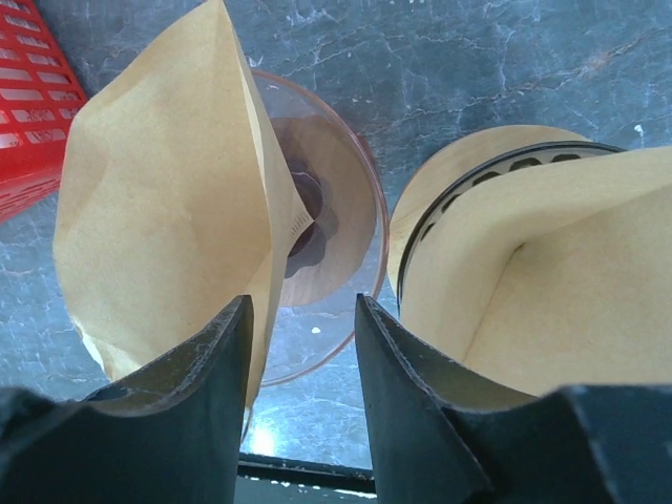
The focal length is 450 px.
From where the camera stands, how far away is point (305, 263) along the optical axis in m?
0.238

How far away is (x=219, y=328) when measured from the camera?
111 millimetres

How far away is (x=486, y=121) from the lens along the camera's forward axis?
1.117 ft

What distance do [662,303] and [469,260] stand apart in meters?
0.063

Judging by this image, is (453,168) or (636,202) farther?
(453,168)

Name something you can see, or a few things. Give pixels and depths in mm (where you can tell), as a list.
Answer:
- glass dripper (338, 210)
- brown paper coffee filter (171, 201): 140 mm

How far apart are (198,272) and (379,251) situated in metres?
0.114

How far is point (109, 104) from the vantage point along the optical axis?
0.433 feet

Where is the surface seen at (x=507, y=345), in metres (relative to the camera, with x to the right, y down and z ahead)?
(0.068, 0.037, 0.183)

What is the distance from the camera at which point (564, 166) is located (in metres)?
0.135

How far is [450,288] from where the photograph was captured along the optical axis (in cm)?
16.6

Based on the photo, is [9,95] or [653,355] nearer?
[653,355]

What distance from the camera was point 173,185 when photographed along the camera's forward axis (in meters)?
0.139

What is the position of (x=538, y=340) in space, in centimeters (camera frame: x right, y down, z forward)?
(7.9, 3.5, 18.2)

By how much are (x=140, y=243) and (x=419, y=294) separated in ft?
0.301

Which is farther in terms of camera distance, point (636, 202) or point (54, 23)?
point (54, 23)

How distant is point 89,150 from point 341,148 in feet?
0.390

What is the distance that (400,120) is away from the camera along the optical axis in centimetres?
34.7
